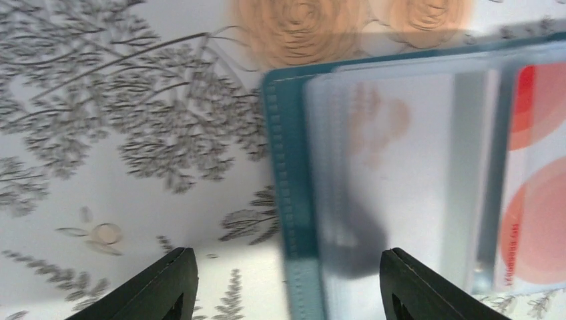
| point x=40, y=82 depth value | 7.6 cm |
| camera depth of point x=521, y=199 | 11.1 cm |
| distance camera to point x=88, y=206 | 8.6 cm |
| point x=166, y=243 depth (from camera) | 9.4 cm |
